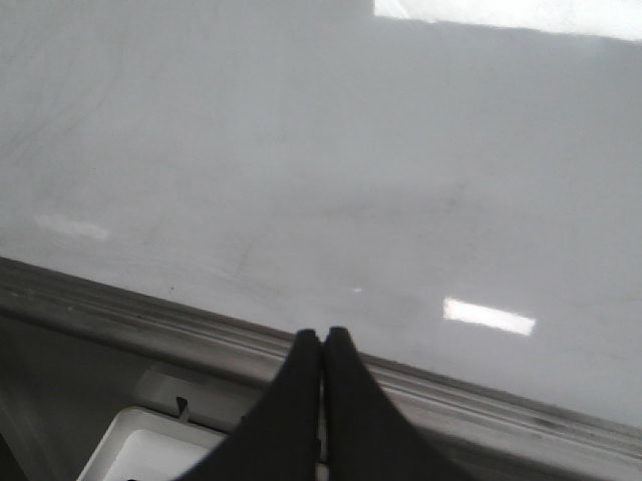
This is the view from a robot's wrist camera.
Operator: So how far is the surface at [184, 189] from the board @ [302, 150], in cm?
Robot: 4.8 cm.
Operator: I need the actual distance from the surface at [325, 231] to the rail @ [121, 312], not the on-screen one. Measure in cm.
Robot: 8.2 cm.
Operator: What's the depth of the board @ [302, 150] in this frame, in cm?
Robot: 18.1 cm.
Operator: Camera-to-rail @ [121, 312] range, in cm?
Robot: 18.4 cm.
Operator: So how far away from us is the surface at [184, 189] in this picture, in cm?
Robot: 18.8 cm.
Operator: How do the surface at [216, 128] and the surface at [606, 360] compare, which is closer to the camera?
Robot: The surface at [606, 360].
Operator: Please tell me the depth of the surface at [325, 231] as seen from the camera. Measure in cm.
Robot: 17.8 cm.
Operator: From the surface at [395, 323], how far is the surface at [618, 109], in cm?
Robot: 10.3 cm.
